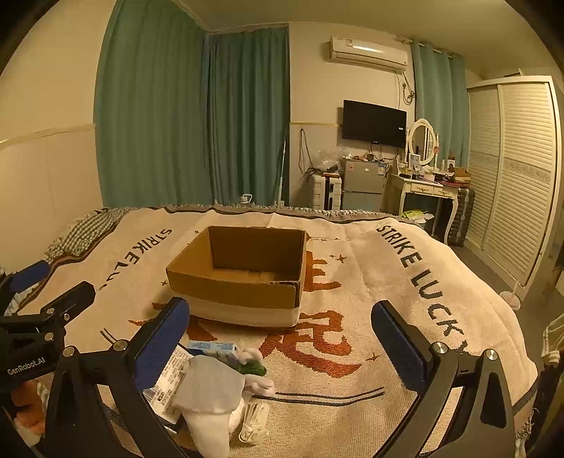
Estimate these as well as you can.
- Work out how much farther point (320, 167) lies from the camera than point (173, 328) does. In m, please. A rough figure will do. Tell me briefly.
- 1.79 m.
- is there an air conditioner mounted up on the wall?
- Yes, there is.
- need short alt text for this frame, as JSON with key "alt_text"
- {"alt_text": "Robot gripper view of a bedroom with an open box and small items on a beige patterned blanket"}
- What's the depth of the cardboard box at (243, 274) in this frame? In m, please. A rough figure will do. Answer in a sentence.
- That's 0.48 m.
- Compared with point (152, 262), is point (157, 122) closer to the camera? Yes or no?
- no
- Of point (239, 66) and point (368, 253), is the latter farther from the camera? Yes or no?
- no
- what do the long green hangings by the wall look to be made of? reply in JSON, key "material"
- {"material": "fabric"}
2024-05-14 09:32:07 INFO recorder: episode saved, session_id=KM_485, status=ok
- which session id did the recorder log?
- The recorder logged session id KM_485.
